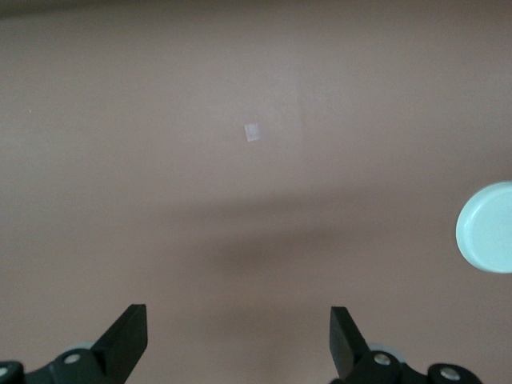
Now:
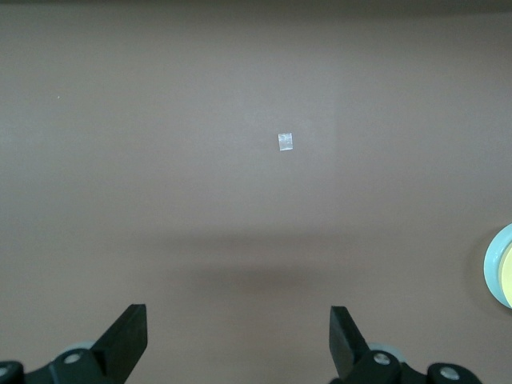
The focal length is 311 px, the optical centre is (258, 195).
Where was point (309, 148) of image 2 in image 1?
[275, 136]
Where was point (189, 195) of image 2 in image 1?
[167, 193]
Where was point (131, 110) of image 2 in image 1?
[101, 118]
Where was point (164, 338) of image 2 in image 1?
[162, 324]
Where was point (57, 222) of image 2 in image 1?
[49, 229]
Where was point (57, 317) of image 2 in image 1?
[63, 314]
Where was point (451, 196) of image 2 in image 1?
[420, 168]
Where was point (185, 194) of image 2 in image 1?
[163, 193]
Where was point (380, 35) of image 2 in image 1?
[335, 14]
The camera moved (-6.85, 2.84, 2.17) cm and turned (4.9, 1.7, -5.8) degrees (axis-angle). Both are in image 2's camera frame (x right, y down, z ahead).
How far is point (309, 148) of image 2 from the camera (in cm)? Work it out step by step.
Match in image 1: (275, 136)
Lens distortion: small
Without the rotation = (275, 136) rotated by (-4.9, -1.7, 5.8) degrees = (270, 165)
Shift in x = 270 - 309 = -39 px
Pixels from centre = 270 - 258 = 12 px
Depth = (focal length * move right - pixels from centre * move ahead) / shift = (311 * (-6.85) - 12 * 2.17) / (-39) = (-2130.35 - 26.04) / (-39) = -2156.39 / (-39) = 55.3 cm
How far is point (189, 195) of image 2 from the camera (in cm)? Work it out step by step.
Match in image 1: (167, 193)
Lens distortion: small
Without the rotation = (167, 193) rotated by (-4.9, -1.7, 5.8) degrees = (156, 210)
Shift in x = 156 - 189 = -33 px
Pixels from centre = 156 - 258 = -102 px
Depth = (focal length * move right - pixels from centre * move ahead) / shift = (311 * (-6.85) - (-102) * 2.17) / (-33) = (-2130.35 - (-221.34)) / (-33) = -1909.01 / (-33) = 57.8 cm
